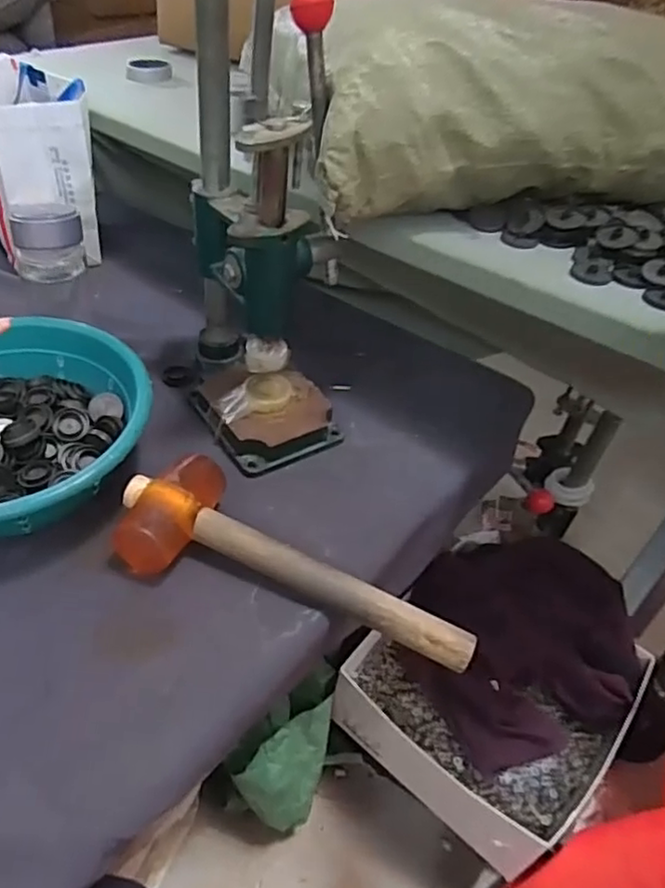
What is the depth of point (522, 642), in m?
0.708
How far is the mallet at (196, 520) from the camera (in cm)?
51.5
